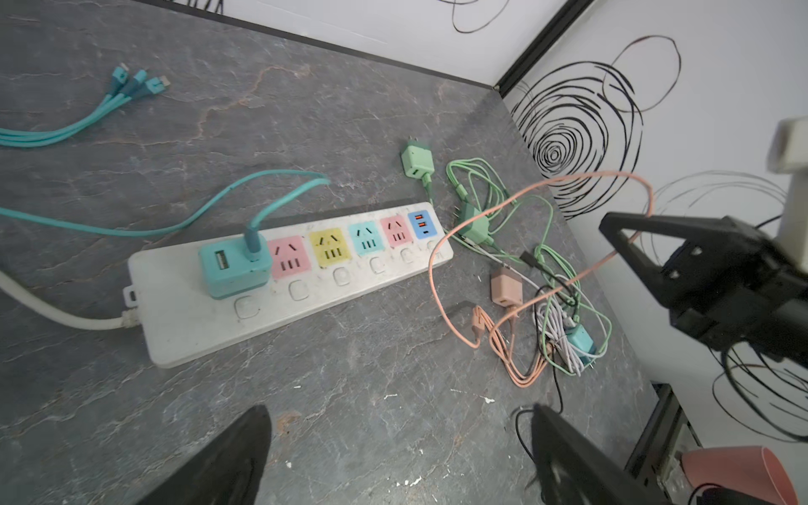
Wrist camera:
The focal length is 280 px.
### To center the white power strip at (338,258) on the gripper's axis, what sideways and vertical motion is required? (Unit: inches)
The sideways and vertical offset from the gripper's axis to the white power strip at (338,258) is 2.4 inches to the left and 1.6 inches down.

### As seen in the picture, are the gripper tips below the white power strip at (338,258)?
Yes.

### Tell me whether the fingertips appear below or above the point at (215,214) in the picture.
The fingertips appear below the point at (215,214) in the picture.

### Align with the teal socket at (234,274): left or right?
From what I can see, left.

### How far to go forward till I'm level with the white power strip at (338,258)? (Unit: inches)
7.2 inches.

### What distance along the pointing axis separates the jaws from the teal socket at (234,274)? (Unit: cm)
About 9.7 centimetres, forward only.

